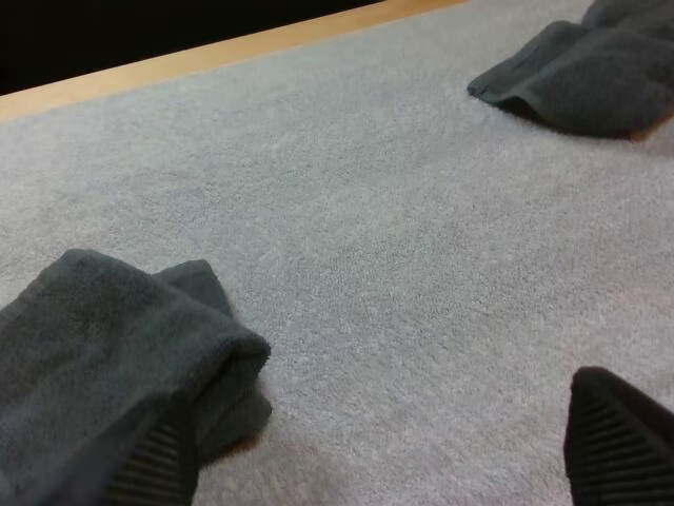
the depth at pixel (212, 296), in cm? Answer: about 40.9cm
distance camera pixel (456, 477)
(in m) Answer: about 0.335m
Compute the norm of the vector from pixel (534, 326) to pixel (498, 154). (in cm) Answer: about 18.0cm
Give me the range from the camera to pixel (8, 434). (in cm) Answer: about 33.1cm
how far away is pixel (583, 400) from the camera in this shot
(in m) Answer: about 0.092m
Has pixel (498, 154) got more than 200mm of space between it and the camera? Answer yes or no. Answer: yes
